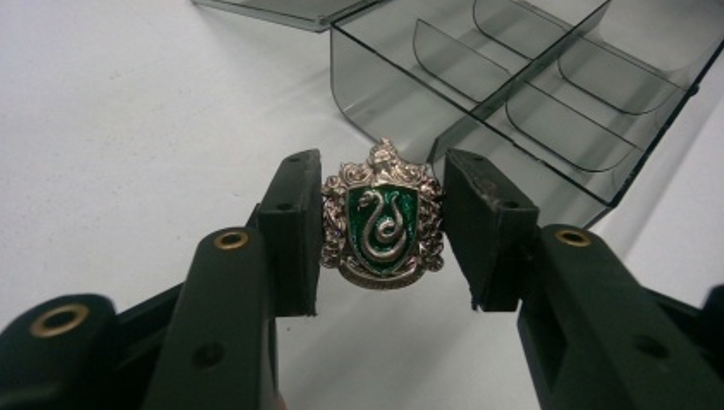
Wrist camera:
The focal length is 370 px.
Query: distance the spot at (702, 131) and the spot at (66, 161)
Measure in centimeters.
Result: 31.8cm
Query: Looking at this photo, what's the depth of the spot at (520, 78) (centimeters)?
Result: 18.4cm
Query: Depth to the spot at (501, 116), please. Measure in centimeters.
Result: 19.5cm
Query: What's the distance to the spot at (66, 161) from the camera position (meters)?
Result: 0.154m
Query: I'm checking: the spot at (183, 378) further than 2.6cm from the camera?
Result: Yes
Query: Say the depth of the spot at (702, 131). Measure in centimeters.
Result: 20.6cm
